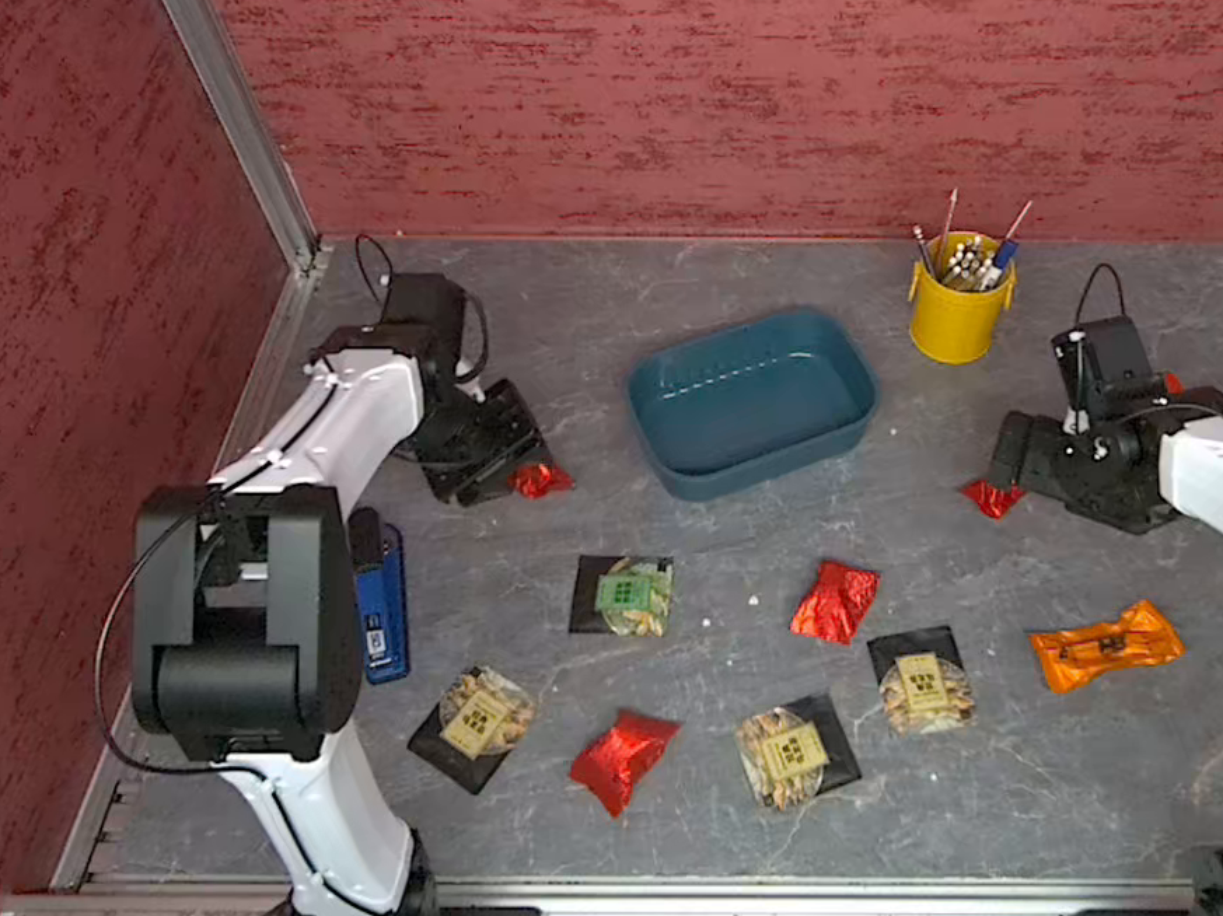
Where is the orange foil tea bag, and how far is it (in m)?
(1141, 636), 0.903 m
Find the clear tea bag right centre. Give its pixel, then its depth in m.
(923, 687), 0.889 m
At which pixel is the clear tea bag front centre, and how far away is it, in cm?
(783, 758), 85.0 cm
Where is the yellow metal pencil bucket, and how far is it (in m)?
(956, 287), 1.033 m
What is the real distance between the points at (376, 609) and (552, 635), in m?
0.16
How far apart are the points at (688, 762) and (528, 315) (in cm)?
53.5
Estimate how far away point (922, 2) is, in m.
1.01
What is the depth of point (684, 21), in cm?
102.5
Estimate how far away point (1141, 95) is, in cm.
109.6
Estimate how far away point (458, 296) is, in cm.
82.6
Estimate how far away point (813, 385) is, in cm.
109.8
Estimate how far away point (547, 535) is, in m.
0.99
